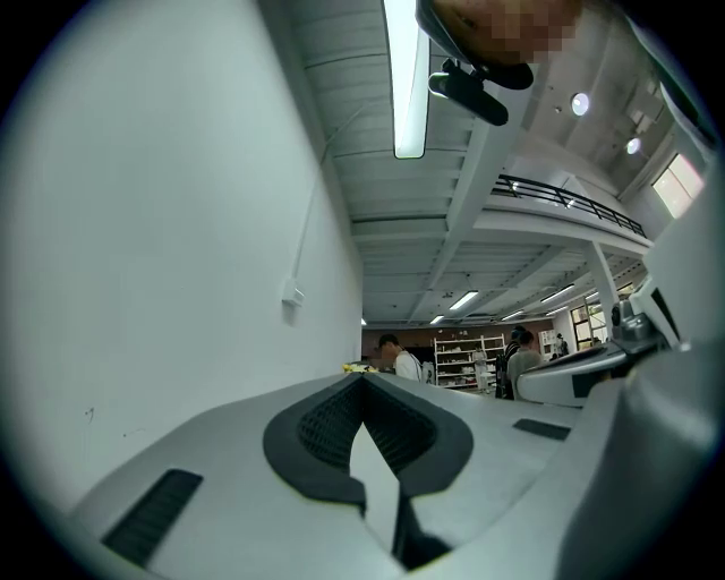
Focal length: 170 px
Estimate the camera's range to the point at (381, 308).

The point at (381, 308) sits 414 centimetres from the camera.

what is distance of the point at (423, 337) to the camera

Along the camera's viewing axis, the point at (423, 337) is 438 centimetres out.

Give me the depth of the point at (449, 214).

In this image, the depth of the point at (449, 214) is roughly 163 centimetres.

